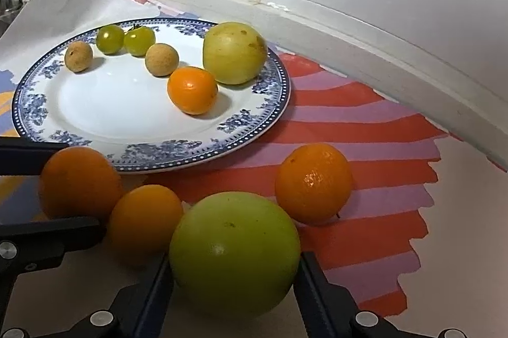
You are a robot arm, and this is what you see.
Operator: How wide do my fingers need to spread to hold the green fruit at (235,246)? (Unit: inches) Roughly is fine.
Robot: 2 in
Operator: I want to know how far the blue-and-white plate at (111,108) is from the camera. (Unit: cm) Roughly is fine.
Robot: 21 cm
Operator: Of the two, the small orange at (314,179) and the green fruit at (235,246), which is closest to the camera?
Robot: the green fruit
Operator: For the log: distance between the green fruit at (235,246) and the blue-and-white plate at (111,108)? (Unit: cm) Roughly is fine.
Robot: 16 cm
